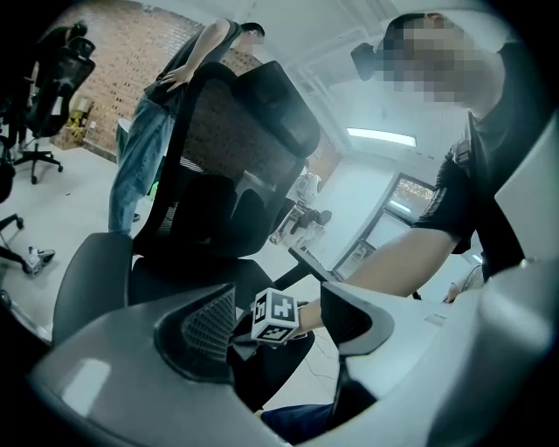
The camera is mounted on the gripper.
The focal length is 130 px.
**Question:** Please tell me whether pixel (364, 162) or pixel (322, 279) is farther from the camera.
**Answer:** pixel (364, 162)

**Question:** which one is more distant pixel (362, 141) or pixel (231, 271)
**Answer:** pixel (362, 141)

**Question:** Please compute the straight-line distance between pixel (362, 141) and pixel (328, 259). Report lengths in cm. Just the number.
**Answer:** 272

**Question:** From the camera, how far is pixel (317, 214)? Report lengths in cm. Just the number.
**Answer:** 248

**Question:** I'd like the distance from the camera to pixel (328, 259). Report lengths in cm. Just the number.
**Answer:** 265

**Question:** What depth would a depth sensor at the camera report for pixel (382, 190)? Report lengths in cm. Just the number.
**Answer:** 221

